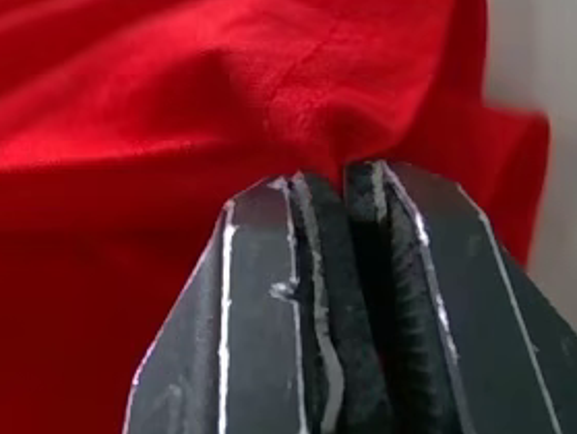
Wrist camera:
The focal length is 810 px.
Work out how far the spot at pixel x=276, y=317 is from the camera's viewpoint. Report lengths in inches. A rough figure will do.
3in
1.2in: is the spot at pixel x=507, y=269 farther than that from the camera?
Yes
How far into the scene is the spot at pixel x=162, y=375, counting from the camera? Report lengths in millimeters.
65mm
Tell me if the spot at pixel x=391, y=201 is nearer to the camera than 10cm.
Yes
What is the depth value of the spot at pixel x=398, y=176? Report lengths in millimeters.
84mm
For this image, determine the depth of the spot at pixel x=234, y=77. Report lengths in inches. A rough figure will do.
5in
